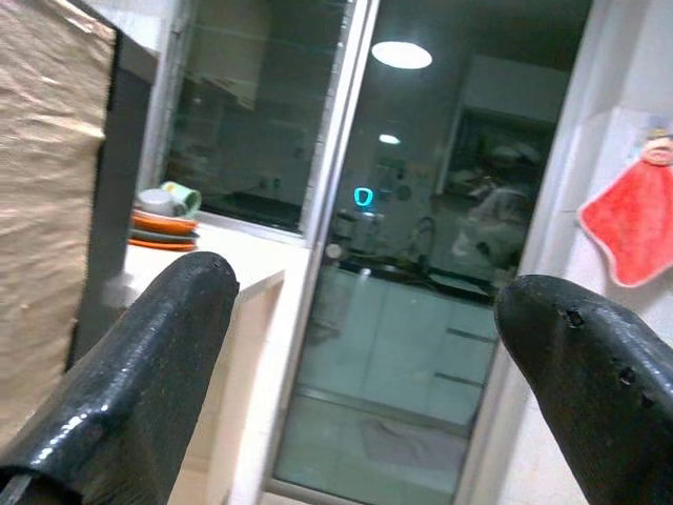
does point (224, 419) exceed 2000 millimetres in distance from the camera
no
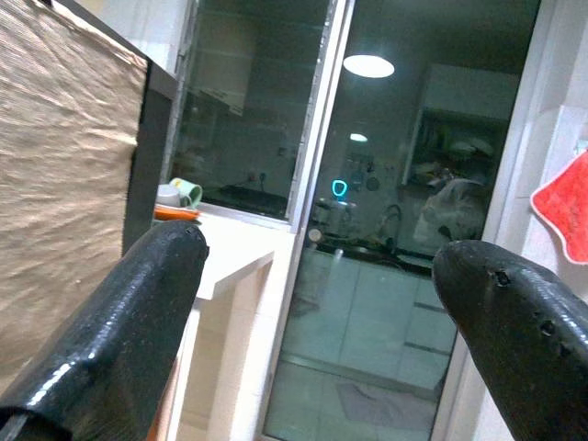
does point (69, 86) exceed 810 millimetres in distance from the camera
no
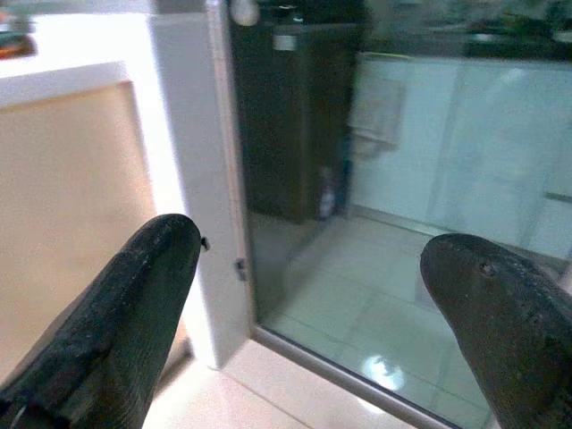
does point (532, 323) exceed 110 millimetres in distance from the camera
no
